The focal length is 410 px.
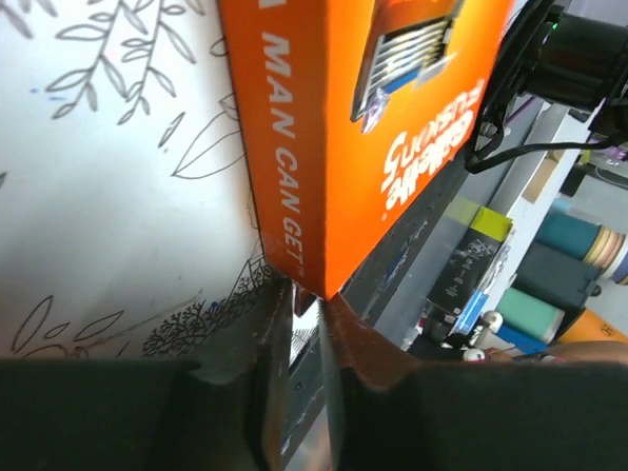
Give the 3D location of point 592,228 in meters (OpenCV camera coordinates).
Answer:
(1.520, -0.040, 2.254)

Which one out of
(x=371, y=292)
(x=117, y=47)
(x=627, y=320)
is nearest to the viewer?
(x=117, y=47)

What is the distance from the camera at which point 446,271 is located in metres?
0.65

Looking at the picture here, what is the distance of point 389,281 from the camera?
309 millimetres

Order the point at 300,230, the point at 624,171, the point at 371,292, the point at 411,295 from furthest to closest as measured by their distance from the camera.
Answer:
the point at 624,171 > the point at 411,295 > the point at 371,292 > the point at 300,230

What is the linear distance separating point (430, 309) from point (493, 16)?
1.963ft

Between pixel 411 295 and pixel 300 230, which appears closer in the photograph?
pixel 300 230

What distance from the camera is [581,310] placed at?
2.14 m

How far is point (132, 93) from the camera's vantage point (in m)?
0.07

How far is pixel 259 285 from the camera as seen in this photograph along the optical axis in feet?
0.45

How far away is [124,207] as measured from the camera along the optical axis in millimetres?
75

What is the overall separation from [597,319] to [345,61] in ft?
8.22

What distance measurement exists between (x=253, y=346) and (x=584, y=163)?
123.51 inches

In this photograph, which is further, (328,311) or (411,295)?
(411,295)

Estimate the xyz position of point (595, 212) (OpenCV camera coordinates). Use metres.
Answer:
(1.724, -0.141, 2.527)

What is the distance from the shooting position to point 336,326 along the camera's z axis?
0.10 m

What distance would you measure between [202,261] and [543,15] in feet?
1.02

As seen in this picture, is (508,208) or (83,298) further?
(508,208)

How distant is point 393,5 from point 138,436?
0.252ft

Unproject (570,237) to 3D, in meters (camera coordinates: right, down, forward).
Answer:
(1.404, 0.012, 2.261)

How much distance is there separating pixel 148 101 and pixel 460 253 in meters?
0.64

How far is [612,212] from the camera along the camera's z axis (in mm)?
2500

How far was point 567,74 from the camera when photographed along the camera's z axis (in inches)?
12.33
